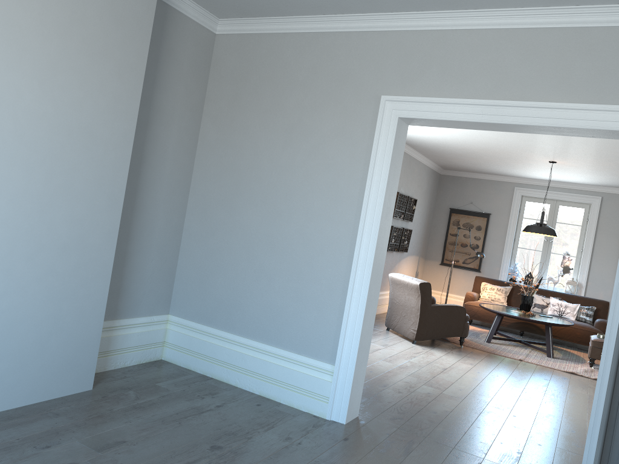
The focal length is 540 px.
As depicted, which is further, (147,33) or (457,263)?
(457,263)

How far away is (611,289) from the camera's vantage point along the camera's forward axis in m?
9.17

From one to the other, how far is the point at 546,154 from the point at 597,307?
304cm

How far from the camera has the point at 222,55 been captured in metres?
4.28

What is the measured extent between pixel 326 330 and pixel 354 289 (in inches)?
14.3

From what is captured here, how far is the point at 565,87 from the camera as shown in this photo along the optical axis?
3086 mm

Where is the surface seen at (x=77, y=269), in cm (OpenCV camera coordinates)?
(-138, 24, 318)

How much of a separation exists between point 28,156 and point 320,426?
2350mm

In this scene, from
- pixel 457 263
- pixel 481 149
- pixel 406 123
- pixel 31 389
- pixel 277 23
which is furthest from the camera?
pixel 457 263

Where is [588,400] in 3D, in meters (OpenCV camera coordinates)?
(2.77, 1.71, 5.32)

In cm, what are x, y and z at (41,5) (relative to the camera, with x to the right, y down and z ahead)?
(-137, -114, 274)

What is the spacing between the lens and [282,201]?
12.9ft

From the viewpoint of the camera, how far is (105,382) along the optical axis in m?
3.59

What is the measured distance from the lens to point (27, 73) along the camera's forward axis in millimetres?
2726

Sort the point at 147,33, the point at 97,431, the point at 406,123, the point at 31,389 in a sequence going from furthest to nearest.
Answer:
the point at 406,123 → the point at 147,33 → the point at 31,389 → the point at 97,431

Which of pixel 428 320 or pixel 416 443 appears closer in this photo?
pixel 416 443

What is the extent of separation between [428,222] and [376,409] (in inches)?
272

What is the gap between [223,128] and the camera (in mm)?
4219

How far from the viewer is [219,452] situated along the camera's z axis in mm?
2845

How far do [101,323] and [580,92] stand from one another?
10.5 ft

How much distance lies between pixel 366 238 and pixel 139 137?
5.73ft

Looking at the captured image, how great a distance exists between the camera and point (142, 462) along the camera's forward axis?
2.60 metres

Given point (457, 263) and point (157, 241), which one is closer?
point (157, 241)
